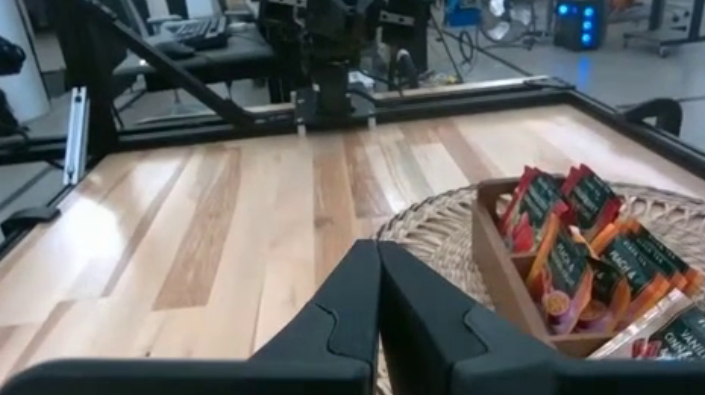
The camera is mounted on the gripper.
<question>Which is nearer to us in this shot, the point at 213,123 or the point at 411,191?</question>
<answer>point at 411,191</answer>
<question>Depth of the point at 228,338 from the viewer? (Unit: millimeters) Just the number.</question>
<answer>358</answer>
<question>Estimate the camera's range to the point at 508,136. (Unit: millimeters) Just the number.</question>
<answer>671</answer>
